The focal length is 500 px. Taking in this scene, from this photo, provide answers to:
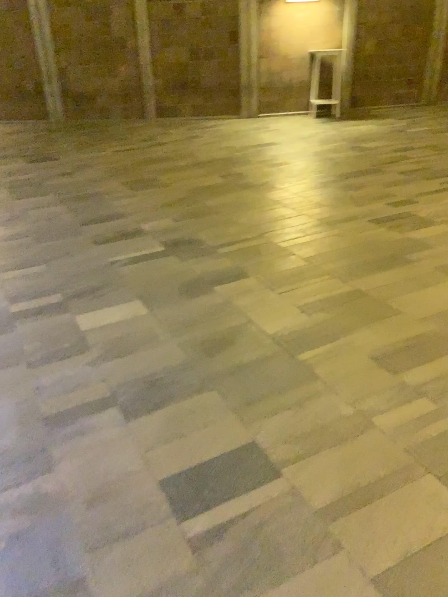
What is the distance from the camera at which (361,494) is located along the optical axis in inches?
65.9

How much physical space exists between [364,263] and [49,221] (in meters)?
2.81

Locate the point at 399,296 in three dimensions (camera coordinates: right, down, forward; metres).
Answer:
(1.04, 0.02, 2.94)

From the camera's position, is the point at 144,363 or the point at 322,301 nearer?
the point at 144,363

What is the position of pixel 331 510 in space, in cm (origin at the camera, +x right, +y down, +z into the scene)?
(35, 72, 162)

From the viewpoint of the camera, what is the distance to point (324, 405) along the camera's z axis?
6.86ft

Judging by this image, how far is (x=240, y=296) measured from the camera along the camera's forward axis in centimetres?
304

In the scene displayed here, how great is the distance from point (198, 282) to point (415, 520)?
199 centimetres

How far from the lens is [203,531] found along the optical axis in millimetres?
1565

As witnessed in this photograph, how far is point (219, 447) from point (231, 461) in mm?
84

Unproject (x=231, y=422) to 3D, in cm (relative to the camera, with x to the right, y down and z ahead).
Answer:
(3, 53, 202)

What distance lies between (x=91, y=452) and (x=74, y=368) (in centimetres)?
60

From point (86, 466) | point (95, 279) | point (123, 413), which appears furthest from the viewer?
point (95, 279)

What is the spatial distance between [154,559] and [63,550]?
0.29 meters

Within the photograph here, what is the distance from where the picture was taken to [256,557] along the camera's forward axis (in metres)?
1.48

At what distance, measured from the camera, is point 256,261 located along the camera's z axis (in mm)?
3506

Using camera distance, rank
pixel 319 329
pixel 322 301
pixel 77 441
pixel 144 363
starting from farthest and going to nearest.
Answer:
pixel 322 301
pixel 319 329
pixel 144 363
pixel 77 441

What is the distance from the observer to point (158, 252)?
371 cm

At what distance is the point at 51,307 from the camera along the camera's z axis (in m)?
2.96

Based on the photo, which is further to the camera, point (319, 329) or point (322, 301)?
point (322, 301)

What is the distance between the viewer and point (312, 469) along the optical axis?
5.86ft

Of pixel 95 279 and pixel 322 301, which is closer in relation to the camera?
pixel 322 301

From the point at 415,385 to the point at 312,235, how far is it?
1.93m
